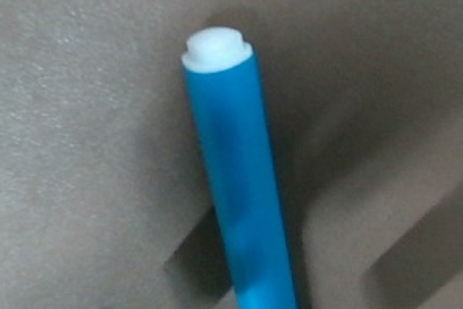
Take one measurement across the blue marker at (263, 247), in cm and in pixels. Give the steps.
Physical size ≈ 1.5 cm
Edge pixels: (226, 255), (288, 242)
Size in the image = √((288 − 226)² + (255 − 242)²) = 63 px
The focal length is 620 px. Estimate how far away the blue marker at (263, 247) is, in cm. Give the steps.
Depth = focal length × physical size ÷ size in the image = 620 × 1.5 ÷ 63 = 14.8 cm
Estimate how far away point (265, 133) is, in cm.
13.2
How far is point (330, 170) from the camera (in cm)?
14.9
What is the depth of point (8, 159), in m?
0.15
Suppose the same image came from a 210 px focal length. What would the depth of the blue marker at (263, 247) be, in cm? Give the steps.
Depth = focal length × physical size ÷ size in the image = 210 × 1.5 ÷ 63 = 5.0 cm
